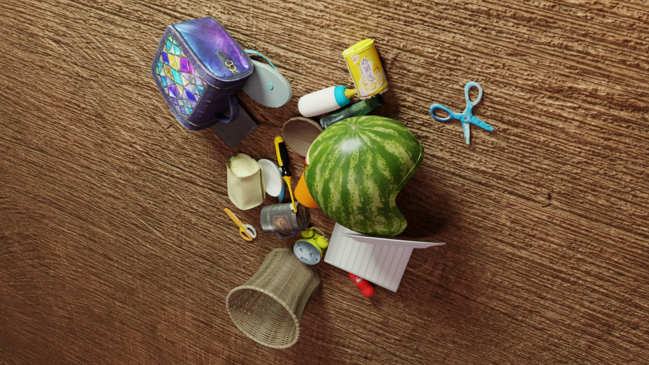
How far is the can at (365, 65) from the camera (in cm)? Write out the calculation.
Edges: (355, 43), (374, 95)
Actual span across the line of sight ≈ 11.2 cm
Span in the image = √((374 − 355)² + (95 − 43)²) = 55 px
Focal length ≈ 470 px
Distance = focal length × actual span ÷ span in the image = 470 × 11.2 ÷ 55 = 95.7 cm
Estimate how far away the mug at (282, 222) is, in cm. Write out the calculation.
Edges: (260, 218), (310, 218)
Actual span across the line of sight ≈ 13.5 cm
Span in the image = 310 − 260 = 50 px
Distance = focal length × actual span ÷ span in the image = 470 × 13.5 ÷ 50 = 126.9 cm
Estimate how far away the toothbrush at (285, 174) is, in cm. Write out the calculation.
Edges: (278, 136), (294, 212)
Actual span across the line of sight ≈ 19.5 cm
Span in the image = √((294 − 278)² + (212 − 136)²) = 78 px
Distance = focal length × actual span ÷ span in the image = 470 × 19.5 ÷ 78 = 117.5 cm
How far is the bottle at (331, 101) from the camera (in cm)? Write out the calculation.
Edges: (298, 109), (357, 91)
Actual span across the line of sight ≈ 13.5 cm
Span in the image = √((357 − 298)² + (109 − 91)²) = 62 px
Distance = focal length × actual span ÷ span in the image = 470 × 13.5 ÷ 62 = 102.3 cm
